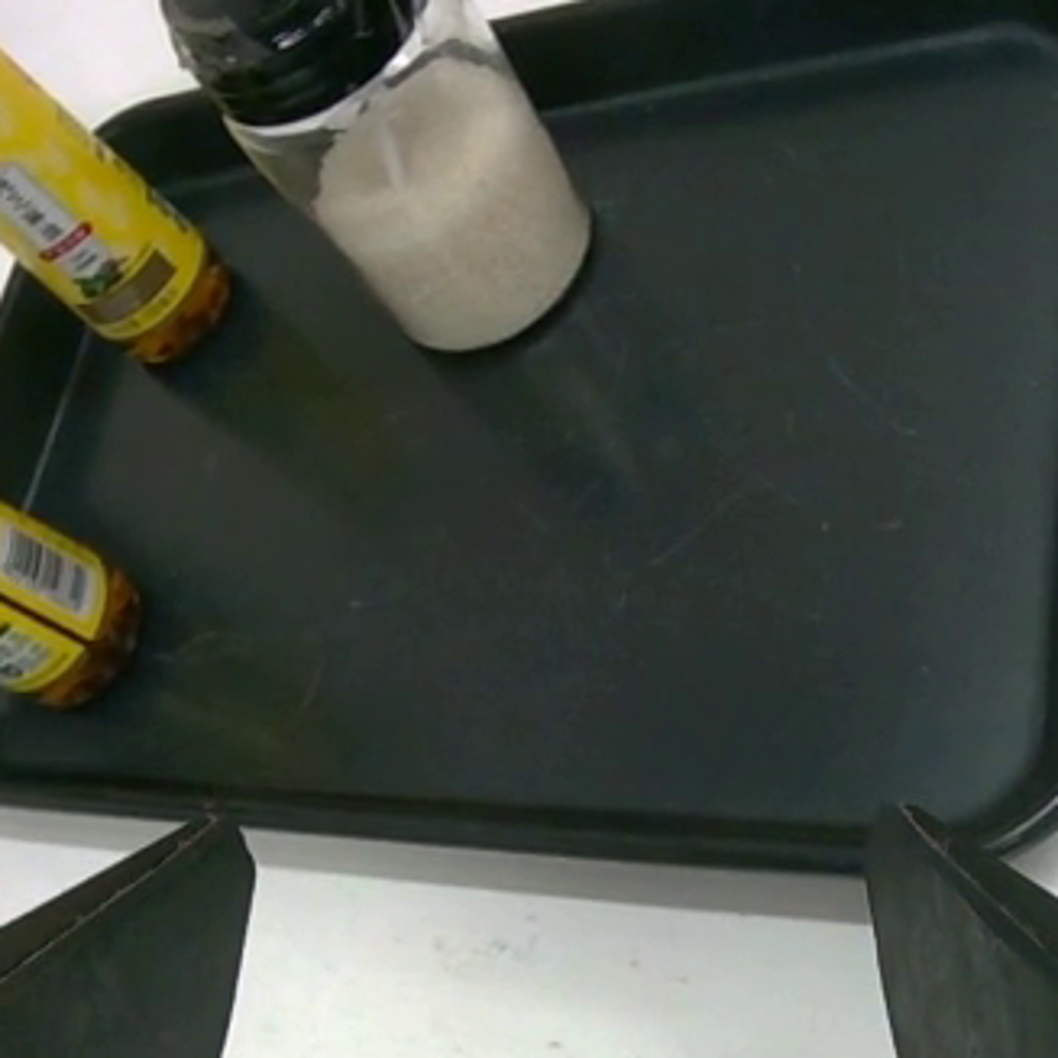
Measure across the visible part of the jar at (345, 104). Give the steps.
True span: about 6.1 cm
Opposite edges: (259, 163), (479, 13)
Span in the image = sqrt((479 - 259)^2 + (163 - 13)^2) = 266 px
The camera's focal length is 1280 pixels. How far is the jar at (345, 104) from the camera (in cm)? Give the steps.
Depth = focal length * true span / span in the image = 1280 * 6.1 / 266 = 29.4 cm
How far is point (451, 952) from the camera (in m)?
0.29
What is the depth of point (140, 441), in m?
0.40
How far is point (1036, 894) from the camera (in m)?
0.11
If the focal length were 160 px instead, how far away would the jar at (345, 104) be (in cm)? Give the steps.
Depth = focal length * true span / span in the image = 160 * 6.1 / 266 = 3.7 cm
